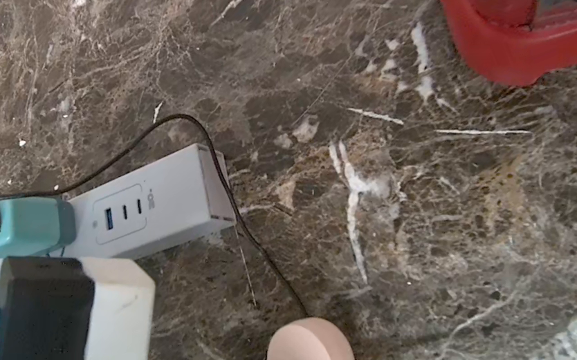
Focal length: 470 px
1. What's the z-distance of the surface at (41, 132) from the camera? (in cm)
about 35.2 cm
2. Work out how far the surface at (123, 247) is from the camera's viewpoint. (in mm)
about 269 mm
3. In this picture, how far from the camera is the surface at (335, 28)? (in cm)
about 26.7 cm
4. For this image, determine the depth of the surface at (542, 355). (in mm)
about 216 mm
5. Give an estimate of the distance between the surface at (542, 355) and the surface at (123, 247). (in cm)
about 21.5 cm
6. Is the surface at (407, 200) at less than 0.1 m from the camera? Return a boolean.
false
